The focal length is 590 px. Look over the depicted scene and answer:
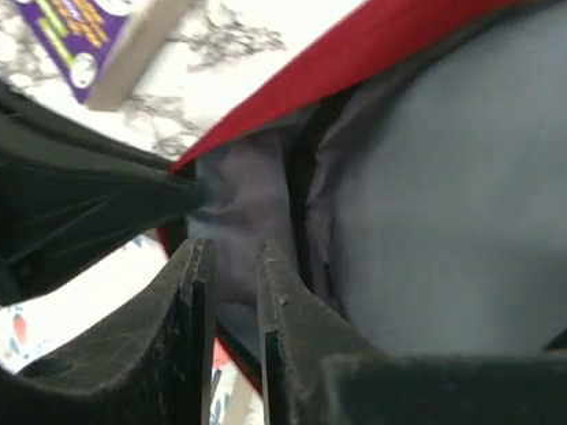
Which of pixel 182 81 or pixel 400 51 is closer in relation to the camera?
pixel 400 51

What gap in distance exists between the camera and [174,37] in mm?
371

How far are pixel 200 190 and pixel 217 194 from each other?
0.039 ft

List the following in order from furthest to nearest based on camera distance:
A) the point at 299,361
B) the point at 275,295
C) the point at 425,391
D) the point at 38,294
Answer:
the point at 38,294, the point at 275,295, the point at 299,361, the point at 425,391

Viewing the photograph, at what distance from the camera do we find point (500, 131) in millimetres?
269

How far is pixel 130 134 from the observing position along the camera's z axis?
0.395 m

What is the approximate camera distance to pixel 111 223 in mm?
227

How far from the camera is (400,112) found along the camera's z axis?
11.46 inches

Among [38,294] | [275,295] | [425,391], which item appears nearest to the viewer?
[425,391]

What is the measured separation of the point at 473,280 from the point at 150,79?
23.5 centimetres

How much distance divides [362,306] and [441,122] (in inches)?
3.95

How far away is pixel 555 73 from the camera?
25.3cm

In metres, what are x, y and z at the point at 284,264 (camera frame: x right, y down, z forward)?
(0.000, 0.011, 0.124)

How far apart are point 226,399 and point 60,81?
255mm

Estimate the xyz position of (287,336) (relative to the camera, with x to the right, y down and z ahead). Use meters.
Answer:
(0.000, 0.018, 0.086)

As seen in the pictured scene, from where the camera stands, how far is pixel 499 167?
0.271m

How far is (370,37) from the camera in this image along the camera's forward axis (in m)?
0.221

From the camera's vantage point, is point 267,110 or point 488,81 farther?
point 488,81

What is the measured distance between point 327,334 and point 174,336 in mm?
23

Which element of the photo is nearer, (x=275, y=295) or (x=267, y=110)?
(x=275, y=295)

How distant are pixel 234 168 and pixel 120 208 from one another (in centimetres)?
5.3

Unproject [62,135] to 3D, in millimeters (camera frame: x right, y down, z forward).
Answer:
(-78, -27, 204)

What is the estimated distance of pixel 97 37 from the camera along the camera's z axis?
36.7 cm
